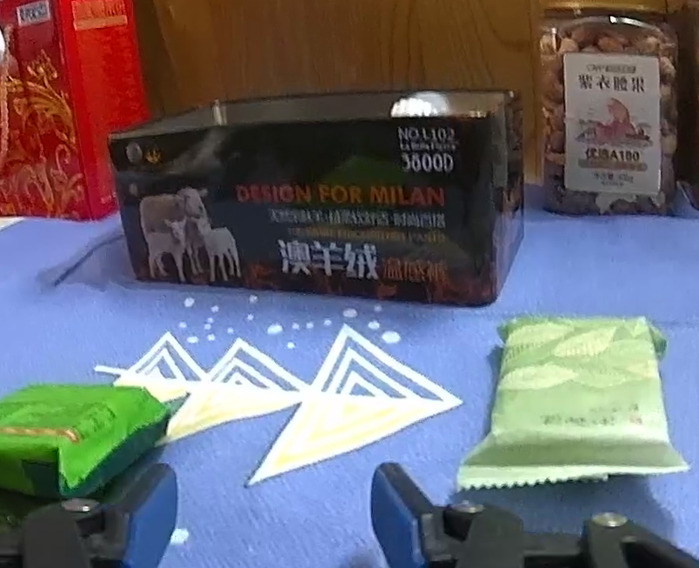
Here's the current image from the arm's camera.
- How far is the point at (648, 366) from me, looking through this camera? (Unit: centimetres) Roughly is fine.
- 19 centimetres
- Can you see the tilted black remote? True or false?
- False
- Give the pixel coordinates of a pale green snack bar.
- (575, 406)
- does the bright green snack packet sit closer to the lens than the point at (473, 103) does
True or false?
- True
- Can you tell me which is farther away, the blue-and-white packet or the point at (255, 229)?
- Not in the image
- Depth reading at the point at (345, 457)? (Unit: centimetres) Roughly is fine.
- 20 centimetres
